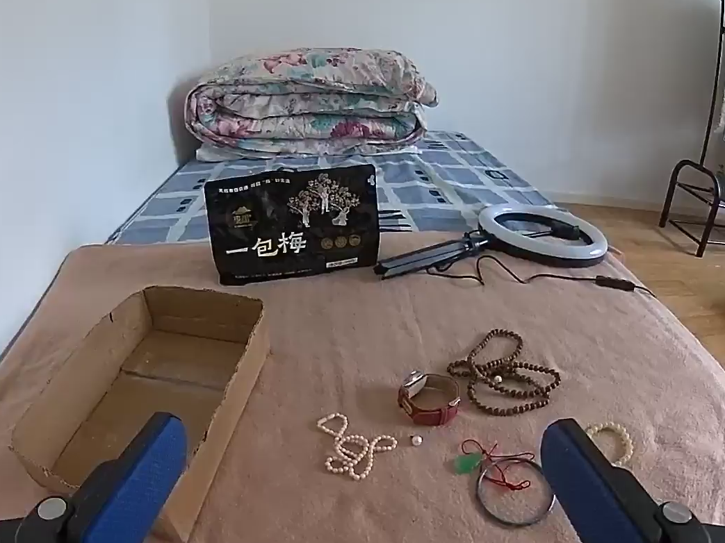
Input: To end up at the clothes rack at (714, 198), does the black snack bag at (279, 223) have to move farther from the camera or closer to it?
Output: Farther
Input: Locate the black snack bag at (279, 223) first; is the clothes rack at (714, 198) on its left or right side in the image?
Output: Right
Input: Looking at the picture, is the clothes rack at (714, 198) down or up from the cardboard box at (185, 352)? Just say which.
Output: Up
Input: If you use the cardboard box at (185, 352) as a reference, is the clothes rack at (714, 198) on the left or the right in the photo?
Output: Right
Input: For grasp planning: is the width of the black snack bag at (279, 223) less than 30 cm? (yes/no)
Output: Yes
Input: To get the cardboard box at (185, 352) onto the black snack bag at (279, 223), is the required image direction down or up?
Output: Up
